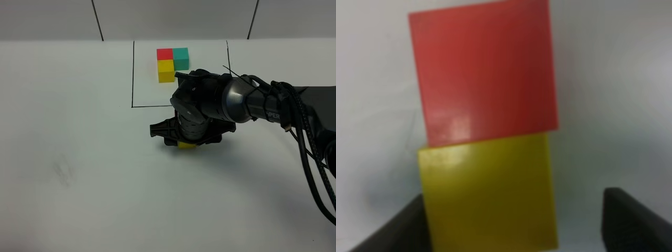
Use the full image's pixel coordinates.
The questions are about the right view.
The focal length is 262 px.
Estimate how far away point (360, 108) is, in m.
0.135
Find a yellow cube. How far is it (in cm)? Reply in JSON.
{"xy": [487, 194], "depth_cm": 9.5}
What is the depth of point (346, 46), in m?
0.130
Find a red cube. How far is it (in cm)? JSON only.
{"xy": [482, 73], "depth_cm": 9.0}
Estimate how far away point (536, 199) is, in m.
0.095
